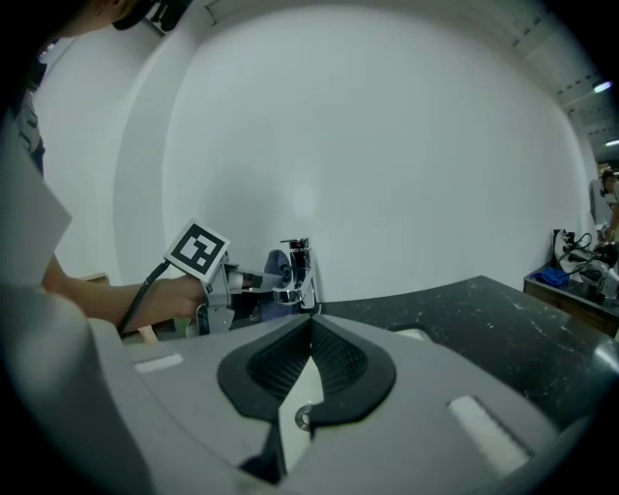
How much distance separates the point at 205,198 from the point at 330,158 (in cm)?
38.2

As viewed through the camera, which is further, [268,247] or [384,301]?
[268,247]

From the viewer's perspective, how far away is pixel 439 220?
30.8 centimetres

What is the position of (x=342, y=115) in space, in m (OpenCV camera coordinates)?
(0.085, -0.347, 0.310)

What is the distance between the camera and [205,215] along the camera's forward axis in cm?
38.6

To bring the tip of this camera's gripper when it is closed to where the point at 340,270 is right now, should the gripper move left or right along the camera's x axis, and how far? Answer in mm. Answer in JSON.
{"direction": "right", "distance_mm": 81}

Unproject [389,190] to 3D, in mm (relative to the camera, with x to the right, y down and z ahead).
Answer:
(191, -133, 320)

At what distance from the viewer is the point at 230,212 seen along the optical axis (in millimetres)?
375

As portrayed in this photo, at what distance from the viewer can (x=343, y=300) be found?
36.6 centimetres

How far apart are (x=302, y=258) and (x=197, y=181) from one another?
0.43 metres

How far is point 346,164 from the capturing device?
1.071 feet

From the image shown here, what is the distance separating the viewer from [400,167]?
309mm

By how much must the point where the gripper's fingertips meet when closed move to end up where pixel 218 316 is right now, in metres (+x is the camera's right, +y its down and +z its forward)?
(-0.118, 0.043, 0.058)

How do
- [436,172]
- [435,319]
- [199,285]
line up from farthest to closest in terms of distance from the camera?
[436,172], [435,319], [199,285]

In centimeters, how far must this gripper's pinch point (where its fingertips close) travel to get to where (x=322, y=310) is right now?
22.6

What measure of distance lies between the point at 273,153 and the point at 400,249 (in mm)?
414

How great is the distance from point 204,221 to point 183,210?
116mm

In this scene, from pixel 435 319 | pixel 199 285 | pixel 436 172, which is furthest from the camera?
pixel 436 172

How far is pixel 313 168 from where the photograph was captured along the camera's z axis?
33.7 centimetres

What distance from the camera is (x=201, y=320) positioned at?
0.499 feet

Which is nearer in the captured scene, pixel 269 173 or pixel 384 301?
pixel 384 301

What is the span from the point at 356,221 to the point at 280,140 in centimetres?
29.5

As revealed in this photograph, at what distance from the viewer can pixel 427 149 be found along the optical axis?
0.950 feet

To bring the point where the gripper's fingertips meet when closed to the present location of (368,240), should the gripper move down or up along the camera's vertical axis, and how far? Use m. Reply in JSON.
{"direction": "up", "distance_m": 0.065}

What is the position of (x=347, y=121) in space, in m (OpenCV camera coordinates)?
(0.096, -0.327, 0.311)

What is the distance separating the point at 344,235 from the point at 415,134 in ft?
1.14
